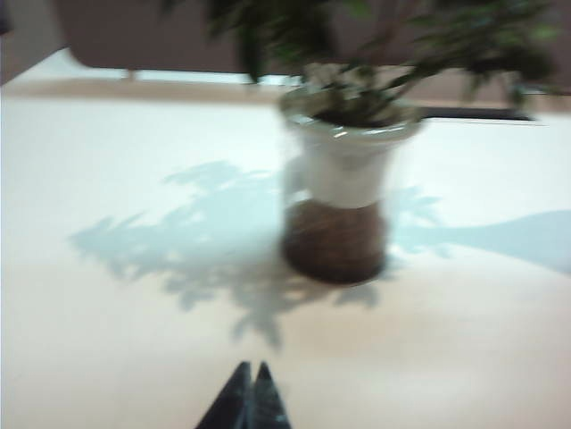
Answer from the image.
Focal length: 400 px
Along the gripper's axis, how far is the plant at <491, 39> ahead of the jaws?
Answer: Looks like 20.8 centimetres.
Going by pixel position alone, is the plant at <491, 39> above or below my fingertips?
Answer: The plant at <491, 39> appears above the fingertips in the picture.
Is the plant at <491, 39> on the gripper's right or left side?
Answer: Right.
